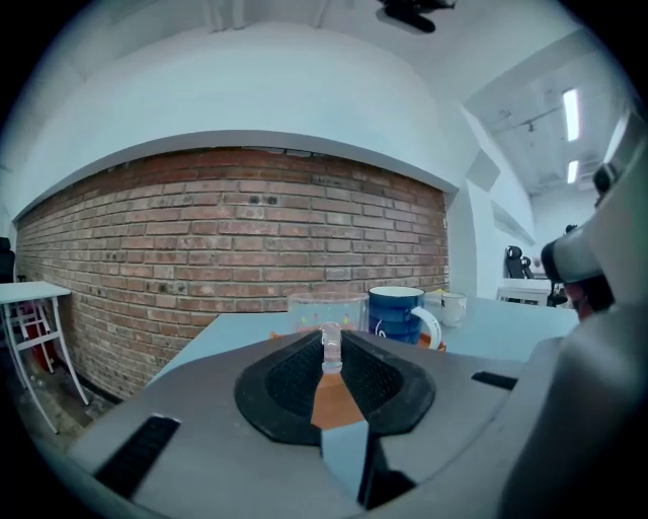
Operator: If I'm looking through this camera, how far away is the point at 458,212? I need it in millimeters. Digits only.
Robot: 763
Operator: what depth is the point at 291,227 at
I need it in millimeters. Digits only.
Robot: 574
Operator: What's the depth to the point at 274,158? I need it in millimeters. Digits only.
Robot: 559
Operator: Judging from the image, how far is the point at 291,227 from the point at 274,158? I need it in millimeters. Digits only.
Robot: 313
